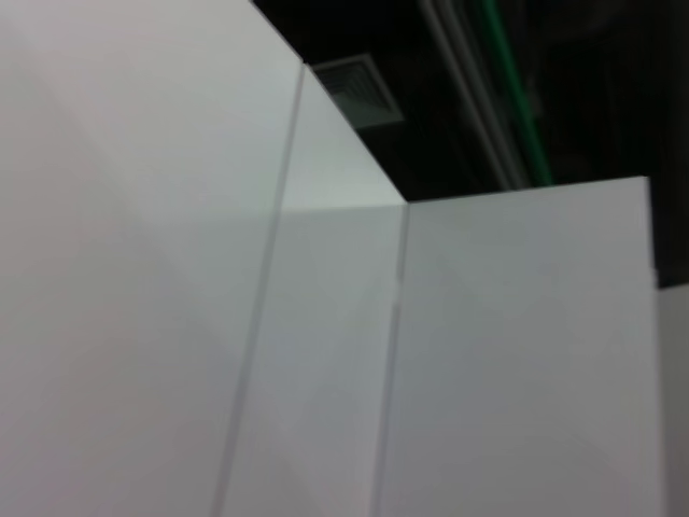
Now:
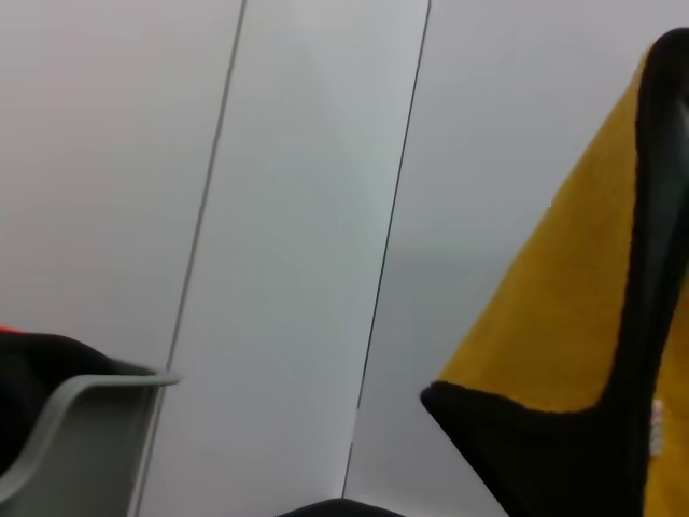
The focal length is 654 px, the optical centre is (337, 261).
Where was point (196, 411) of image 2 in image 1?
out of view
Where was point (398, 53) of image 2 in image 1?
[371, 423]
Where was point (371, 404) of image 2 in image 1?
out of view
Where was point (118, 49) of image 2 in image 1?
out of view
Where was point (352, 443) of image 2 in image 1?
out of view
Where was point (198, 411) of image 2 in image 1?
out of view
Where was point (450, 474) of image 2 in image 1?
out of view
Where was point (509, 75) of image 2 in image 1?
[475, 439]
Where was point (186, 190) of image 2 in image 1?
out of view
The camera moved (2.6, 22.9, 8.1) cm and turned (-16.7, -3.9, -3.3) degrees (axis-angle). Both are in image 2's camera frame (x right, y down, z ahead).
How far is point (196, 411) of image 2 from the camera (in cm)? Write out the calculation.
In image 1: out of view, so can't triangulate
Depth by eye ≈ 61.2 cm
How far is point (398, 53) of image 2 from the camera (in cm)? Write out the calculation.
In image 1: (371, 423)
Lens distortion: small
Without the rotation = (371, 423) rotated by (16.7, 3.9, 3.3) degrees = (411, 232)
Shift in y = 232 − 53 = 179 px
Pixels from centre = 232 − 261 = -29 px
Depth = (focal length × move down − pixels from centre × move ahead) ÷ shift = (654 × 22.9 − (-29) × 8.1) ÷ 179 = (14976.6 − (-234.9)) ÷ 179 = 15211.5 ÷ 179 = 85.0 cm
